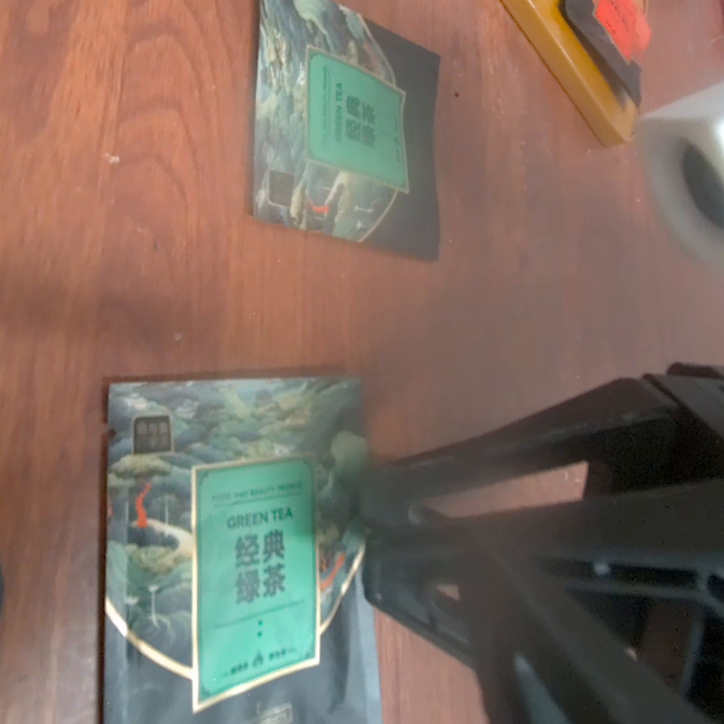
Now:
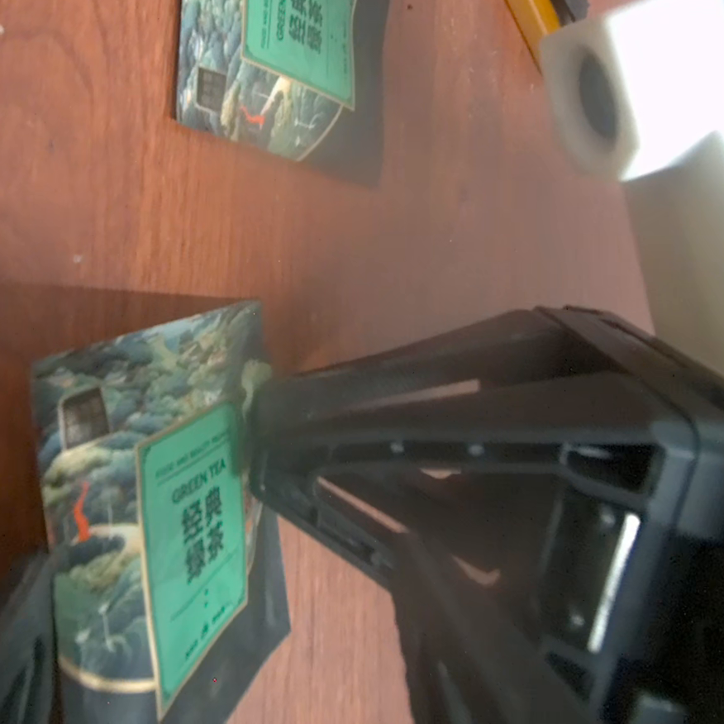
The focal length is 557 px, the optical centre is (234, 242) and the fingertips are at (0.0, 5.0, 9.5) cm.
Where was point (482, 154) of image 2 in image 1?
[541, 220]
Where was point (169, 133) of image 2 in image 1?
[248, 227]
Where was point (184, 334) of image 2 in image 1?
[261, 392]
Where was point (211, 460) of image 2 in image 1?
[275, 505]
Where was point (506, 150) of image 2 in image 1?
[566, 214]
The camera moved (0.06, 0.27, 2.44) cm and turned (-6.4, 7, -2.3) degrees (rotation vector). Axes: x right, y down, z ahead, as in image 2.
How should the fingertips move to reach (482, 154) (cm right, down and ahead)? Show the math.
Match in image 1: (541, 220)
Lens distortion: small
With the camera's turn undone = (541, 220) rotated by (6.4, -7, 2.3) degrees = (462, 171)
Shift in x = 462 − 482 = -20 px
Pixels from centre = 462 − 234 = 228 px
Depth = (focal length × move right − pixels from centre × move ahead) / shift = (557 × 0.06 − 228 × 2.44) / (-20) = (33.42 − 556.32) / (-20) = -522.9 / (-20) = 26.1 cm
Right of the camera ≈ 11.7 cm
Down from the camera ≈ -3.9 cm
Offset = (right, down, depth) − fingertips = (11.7, -3.9, 26.1) − (0.0, 5.0, 9.5) = (11.7, -8.9, 16.6) cm
If I closed now, would that point be between the fingertips? no
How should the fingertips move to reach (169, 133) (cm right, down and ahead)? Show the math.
Match in image 1: (248, 227)
Lens distortion: small, but non-square pixels can throw off triangulation
Depth ≈ 13.8 cm
Right of the camera ≈ -1.6 cm
Down from the camera ≈ -2.5 cm
Offset = (right, down, depth) − fingertips = (-1.6, -2.5, 13.8) − (0.0, 5.0, 9.5) = (-1.6, -7.5, 4.3) cm
If I closed now, would that point be between the fingertips? no
